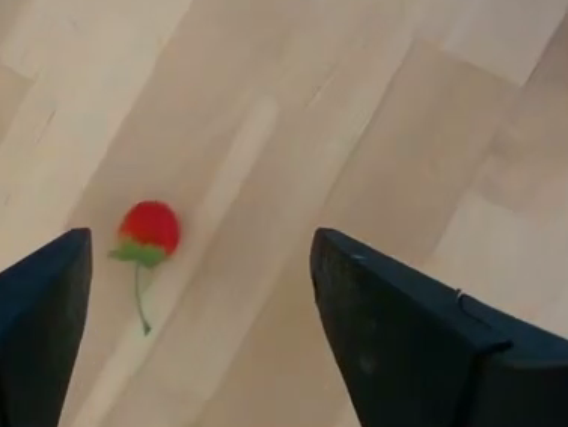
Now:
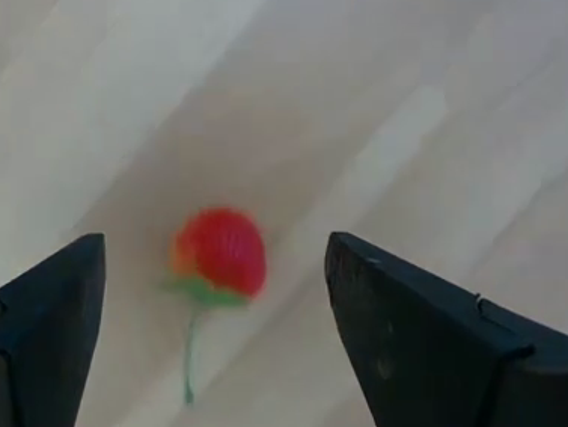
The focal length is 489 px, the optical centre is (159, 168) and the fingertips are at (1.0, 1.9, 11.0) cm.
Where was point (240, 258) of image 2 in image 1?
[159, 229]
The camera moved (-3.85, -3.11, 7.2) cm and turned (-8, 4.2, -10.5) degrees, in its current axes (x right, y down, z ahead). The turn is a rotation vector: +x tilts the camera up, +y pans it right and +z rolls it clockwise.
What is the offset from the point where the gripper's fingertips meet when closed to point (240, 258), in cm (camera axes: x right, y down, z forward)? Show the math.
Match in image 1: (159, 229)
Lens distortion: small
With the camera's turn undone = (159, 229) rotated by (8, -4.2, 10.5) degrees = (119, 157)
Parallax in x = 119 - 240 = -121 px
Pixels from centre = 119 - 159 = -40 px
Depth = (focal length * move right - pixels from centre * move ahead) / parallax = (489 * (-3.85) - (-40) * 7.2) / (-121) = (-1882.65 - (-288)) / (-121) = -1594.65 / (-121) = 13.2 cm
Right of the camera = (x - centre x) * depth / focal length = (240 - 159) * 13.2 / 489 = 2.2 cm
Down from the camera = (y - centre y) * depth / focal length = (258 - 168) * 13.2 / 489 = 2.4 cm
Offset = (right, down, depth) - fingertips = (2.2, 2.4, 13.2) - (1.0, 1.9, 11.0) = (1.2, 0.5, 2.2) cm
Between the fingers? no
